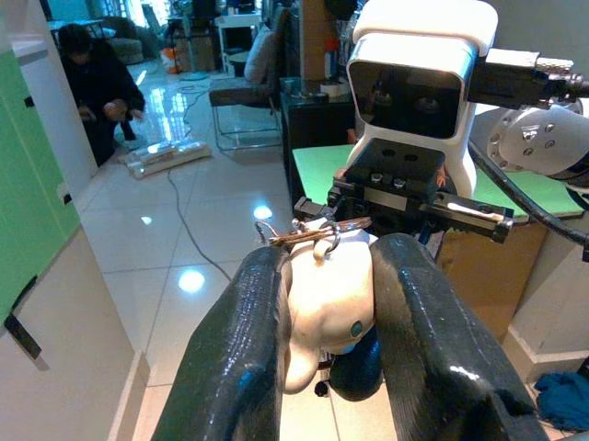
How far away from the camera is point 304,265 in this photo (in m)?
0.096

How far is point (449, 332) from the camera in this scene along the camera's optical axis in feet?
0.198

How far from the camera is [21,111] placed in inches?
24.87

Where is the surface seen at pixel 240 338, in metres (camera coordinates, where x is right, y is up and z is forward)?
(-0.009, -0.019, 0.062)

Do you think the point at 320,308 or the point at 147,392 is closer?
the point at 320,308

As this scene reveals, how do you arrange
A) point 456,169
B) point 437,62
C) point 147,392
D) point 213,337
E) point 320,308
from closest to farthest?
point 213,337 → point 320,308 → point 437,62 → point 456,169 → point 147,392

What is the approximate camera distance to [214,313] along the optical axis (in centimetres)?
6.9

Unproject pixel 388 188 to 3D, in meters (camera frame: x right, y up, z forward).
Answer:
(0.039, 0.014, 0.158)

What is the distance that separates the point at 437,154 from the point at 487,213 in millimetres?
31

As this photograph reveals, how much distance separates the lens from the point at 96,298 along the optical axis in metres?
0.854

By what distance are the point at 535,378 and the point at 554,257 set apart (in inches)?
13.30

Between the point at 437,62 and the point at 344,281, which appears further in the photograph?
the point at 437,62

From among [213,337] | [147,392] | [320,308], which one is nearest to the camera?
[213,337]

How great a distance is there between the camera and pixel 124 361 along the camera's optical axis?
0.946 metres

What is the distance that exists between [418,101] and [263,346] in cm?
11.1

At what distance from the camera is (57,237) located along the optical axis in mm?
712

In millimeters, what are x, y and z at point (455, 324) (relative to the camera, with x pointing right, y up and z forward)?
(26, -17, 61)

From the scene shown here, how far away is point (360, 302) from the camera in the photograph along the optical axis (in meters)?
0.089

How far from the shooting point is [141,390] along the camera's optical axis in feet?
3.160

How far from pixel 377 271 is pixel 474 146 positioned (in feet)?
0.388

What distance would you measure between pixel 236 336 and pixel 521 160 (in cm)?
25.6

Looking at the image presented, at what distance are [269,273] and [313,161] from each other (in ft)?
2.885

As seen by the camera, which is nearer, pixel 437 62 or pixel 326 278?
pixel 326 278
